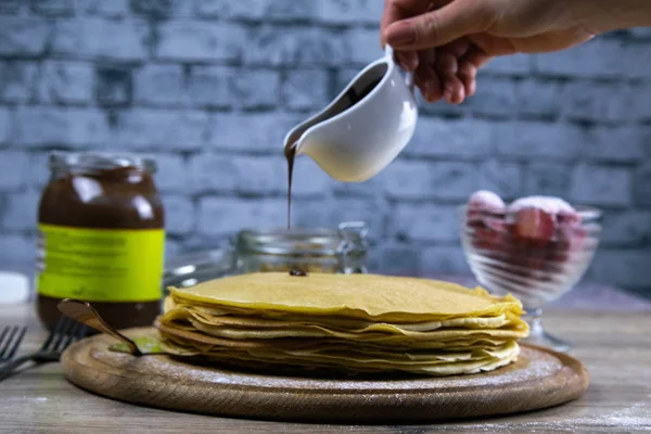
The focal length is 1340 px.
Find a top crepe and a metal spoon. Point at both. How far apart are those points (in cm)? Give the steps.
Top crepe: at (348, 295), depth ~ 74.4 cm
Metal spoon: at (93, 321), depth ~ 73.4 cm
Gap across the image ~ 14.1 cm
Depth gap = 74.4 - 73.4 = 1.0 cm
Straight-line distance = sqrt(gap across the image**2 + depth gap**2) = sqrt(14.1**2 + 1.0**2) = 14.1 cm
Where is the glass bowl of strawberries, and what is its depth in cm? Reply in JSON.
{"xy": [530, 250], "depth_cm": 92.9}
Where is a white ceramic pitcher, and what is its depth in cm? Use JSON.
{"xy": [361, 124], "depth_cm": 84.1}
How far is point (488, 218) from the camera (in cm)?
93.7
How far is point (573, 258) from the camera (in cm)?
92.9
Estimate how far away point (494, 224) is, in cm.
93.4
